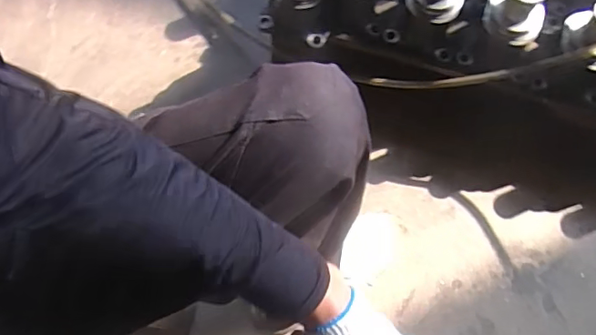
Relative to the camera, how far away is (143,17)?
99.9 centimetres

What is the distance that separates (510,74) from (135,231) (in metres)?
0.58

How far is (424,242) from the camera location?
0.82 metres

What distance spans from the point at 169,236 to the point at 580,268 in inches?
27.73

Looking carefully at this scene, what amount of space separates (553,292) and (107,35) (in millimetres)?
901

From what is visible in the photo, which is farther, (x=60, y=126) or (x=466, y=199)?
(x=466, y=199)

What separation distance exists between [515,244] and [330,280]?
20.45 inches

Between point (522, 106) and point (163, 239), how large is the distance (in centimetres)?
62.7

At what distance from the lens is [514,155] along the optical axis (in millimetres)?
827

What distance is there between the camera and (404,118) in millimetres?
838

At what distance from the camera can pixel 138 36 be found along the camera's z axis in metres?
1.00

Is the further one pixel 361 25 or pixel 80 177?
pixel 361 25

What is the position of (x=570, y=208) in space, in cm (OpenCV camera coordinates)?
(44.5, 6.8, 81.7)

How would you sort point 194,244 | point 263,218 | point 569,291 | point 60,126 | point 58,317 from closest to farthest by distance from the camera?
1. point 60,126
2. point 194,244
3. point 263,218
4. point 58,317
5. point 569,291

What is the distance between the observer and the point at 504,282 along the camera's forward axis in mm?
792

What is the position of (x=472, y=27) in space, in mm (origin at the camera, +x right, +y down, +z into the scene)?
(267, -214, 782)

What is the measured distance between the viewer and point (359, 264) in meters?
0.82

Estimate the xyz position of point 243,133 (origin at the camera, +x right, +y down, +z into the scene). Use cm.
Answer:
(-3.9, -2.5, 39.0)

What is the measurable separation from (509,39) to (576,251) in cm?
35.8

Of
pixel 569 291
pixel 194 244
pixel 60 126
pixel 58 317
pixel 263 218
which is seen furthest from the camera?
pixel 569 291

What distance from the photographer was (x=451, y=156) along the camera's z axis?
2.785 ft

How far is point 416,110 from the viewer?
0.82m
